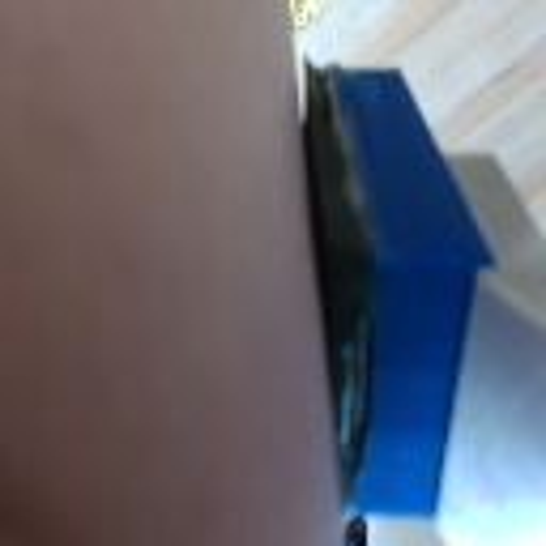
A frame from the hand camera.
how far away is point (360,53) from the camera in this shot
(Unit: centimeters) I'd say 51.5 centimeters.
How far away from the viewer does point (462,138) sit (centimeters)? Roughly 56.1 centimeters from the viewpoint.
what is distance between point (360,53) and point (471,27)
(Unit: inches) The distance is about 4.1 inches.
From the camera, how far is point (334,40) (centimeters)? 50.9 centimeters or so.
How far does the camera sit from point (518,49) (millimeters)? Looks like 515 millimeters.
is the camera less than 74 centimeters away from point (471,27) Yes.
